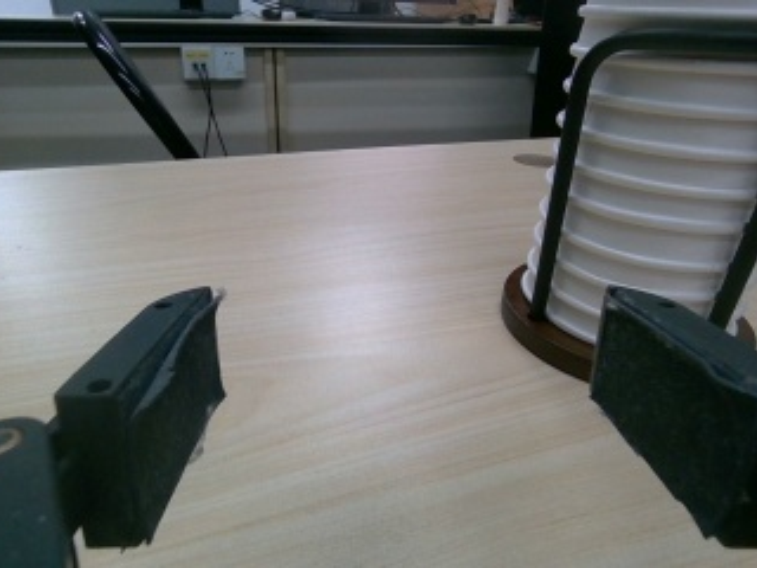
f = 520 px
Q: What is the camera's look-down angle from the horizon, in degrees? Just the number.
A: 28
